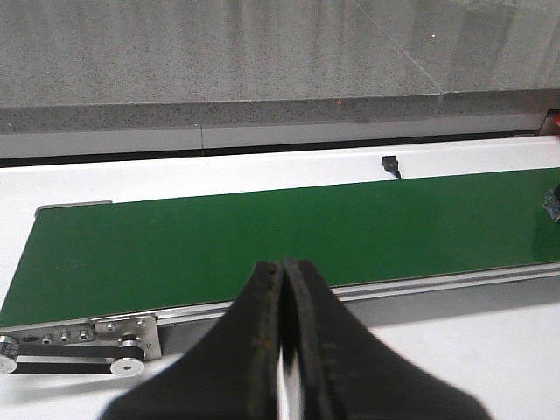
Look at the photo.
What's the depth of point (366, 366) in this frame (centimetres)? Around 6.5 centimetres.
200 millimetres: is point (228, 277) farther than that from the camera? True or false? True.
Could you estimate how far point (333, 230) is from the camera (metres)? Approximately 0.457 metres.
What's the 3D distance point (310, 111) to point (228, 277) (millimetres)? Just about 337 millimetres.
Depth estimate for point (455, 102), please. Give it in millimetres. It's about 689 millimetres away.
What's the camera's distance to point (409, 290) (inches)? About 16.4 inches.
